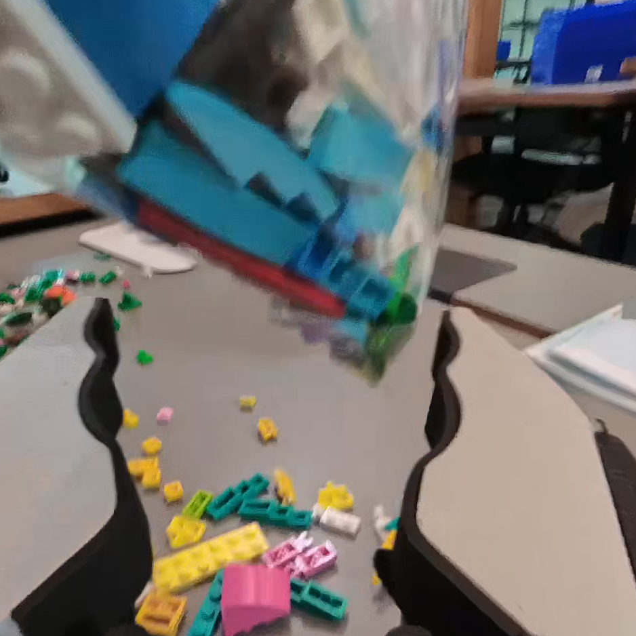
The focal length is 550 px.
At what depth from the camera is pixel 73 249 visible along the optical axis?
0.638 metres

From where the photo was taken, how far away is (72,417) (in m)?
0.084

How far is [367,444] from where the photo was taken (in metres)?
0.292

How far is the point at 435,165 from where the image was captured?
0.366ft

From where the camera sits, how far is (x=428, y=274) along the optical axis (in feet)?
0.390

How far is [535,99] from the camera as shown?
1.652 metres

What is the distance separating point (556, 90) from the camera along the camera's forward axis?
67.33 inches
